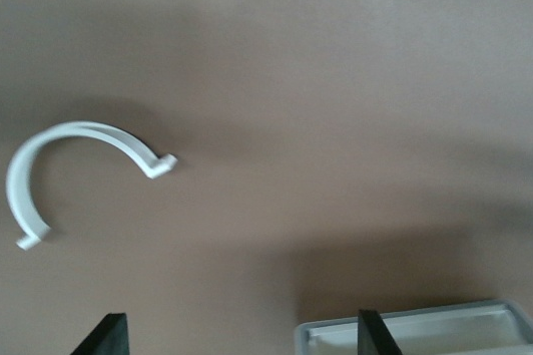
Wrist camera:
Query: left/right distance from the fingertips to the white curved clip near (44, 139)
Result: left 8.5 inches
Query: Going 5 inches along the direction the fingers point: short of the white curved clip near (44, 139) still?
Result: yes
